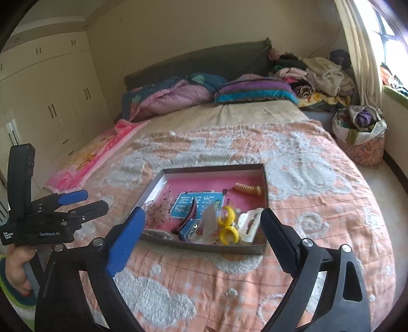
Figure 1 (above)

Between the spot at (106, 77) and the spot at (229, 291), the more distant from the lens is the spot at (106, 77).
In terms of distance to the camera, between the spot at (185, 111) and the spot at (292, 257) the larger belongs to the spot at (185, 111).
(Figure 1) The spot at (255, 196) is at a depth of 0.341 meters.
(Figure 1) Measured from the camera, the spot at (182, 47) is 1.712 meters away.
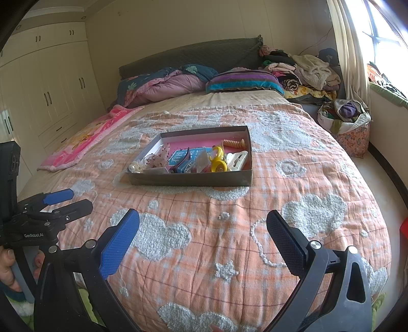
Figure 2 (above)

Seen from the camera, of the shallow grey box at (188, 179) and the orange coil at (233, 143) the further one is the orange coil.
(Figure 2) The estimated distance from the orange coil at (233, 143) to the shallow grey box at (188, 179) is 0.179 meters.
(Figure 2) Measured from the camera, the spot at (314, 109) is 1.233 meters away.
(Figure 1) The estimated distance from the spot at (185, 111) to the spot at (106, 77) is 2.111 meters.
